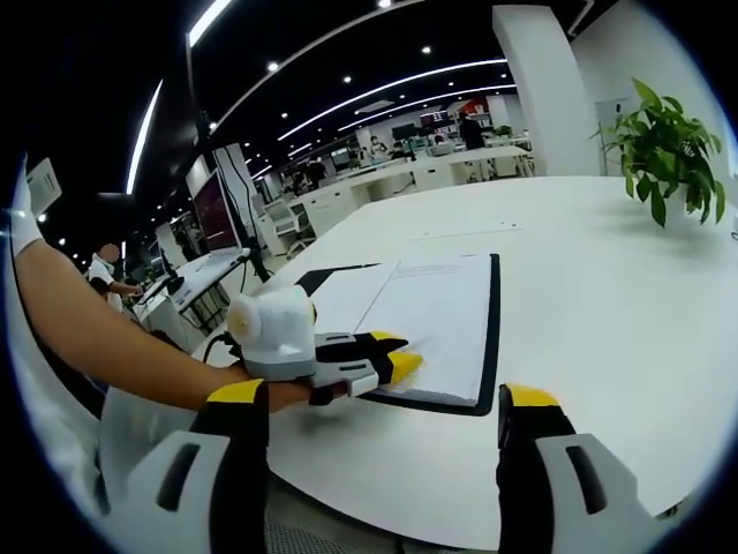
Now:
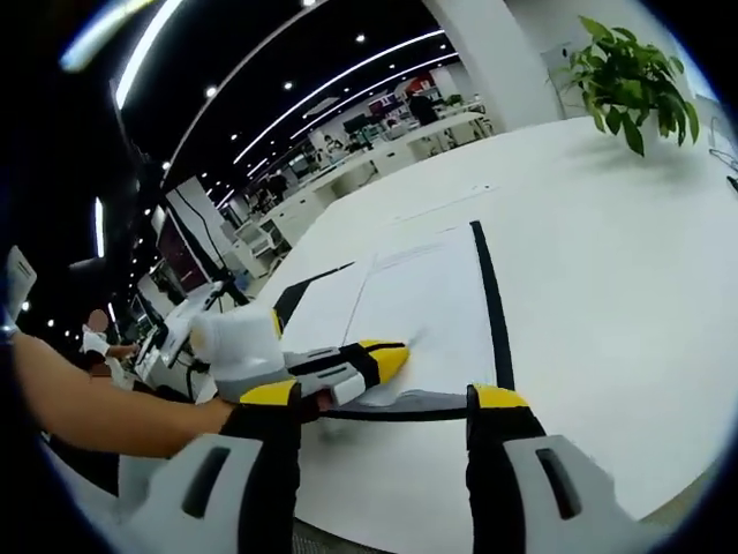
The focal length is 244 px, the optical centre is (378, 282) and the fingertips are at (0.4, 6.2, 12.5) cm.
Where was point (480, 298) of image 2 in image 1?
[482, 324]
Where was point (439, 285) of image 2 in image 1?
[451, 303]
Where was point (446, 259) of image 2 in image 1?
[461, 282]
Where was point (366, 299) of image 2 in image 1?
[383, 299]
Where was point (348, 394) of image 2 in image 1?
[362, 388]
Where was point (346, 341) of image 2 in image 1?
[359, 328]
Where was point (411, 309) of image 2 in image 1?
[422, 317]
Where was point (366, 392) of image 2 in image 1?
[376, 388]
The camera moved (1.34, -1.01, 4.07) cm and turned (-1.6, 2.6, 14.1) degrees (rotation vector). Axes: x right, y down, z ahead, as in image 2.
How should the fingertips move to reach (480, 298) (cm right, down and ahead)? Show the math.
Same point in image 1: (482, 324)
Lens distortion: small
Corrected for the turn = (482, 324) rotated by (1.6, -2.6, -14.1) degrees = (475, 292)
Disparity in y = 292 - 298 = -6 px, too small to triangulate
Depth ≈ 25.3 cm
Right of the camera ≈ 11.2 cm
Down from the camera ≈ 1.7 cm
From the fingertips = (right, down, depth) - fingertips = (11.2, 1.7, 25.3) - (0.4, 6.2, 12.5) = (10.8, -4.5, 12.8) cm
Between the fingers? no
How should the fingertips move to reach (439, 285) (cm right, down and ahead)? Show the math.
Same point in image 1: (451, 303)
Lens distortion: small
Corrected for the turn = (451, 303) rotated by (1.6, -2.6, -14.1) degrees = (441, 279)
Disparity in y = 279 - 285 = -6 px, too small to triangulate
Depth ≈ 30.3 cm
Right of the camera ≈ 7.8 cm
Down from the camera ≈ 0.4 cm
From the fingertips = (right, down, depth) - fingertips = (7.8, 0.4, 30.3) - (0.4, 6.2, 12.5) = (7.4, -5.8, 17.8) cm
Between the fingers? no
